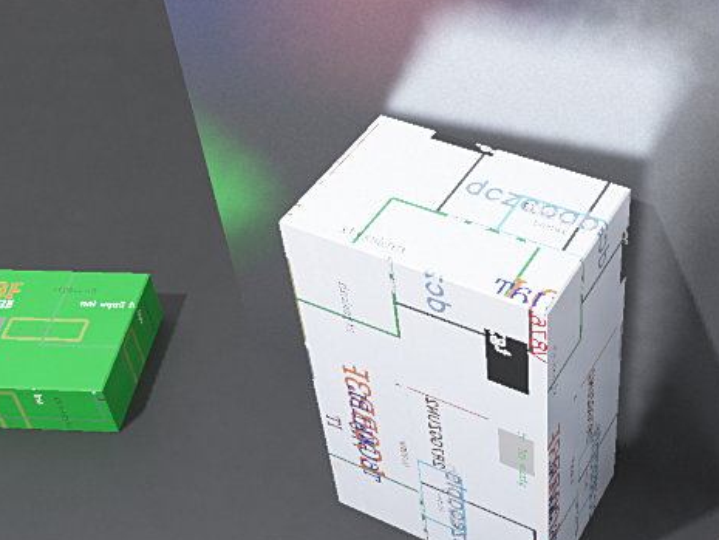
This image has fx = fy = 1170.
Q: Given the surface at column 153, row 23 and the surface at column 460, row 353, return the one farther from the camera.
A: The surface at column 153, row 23
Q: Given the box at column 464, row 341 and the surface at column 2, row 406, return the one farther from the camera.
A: The surface at column 2, row 406
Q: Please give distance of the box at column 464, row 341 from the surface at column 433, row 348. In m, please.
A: 0.015 metres
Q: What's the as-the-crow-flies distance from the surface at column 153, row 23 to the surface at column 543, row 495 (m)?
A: 0.480 metres
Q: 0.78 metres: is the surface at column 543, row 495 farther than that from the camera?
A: No
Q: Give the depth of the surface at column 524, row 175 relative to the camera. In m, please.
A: 0.378 metres
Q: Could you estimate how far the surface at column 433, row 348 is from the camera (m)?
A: 0.375 metres
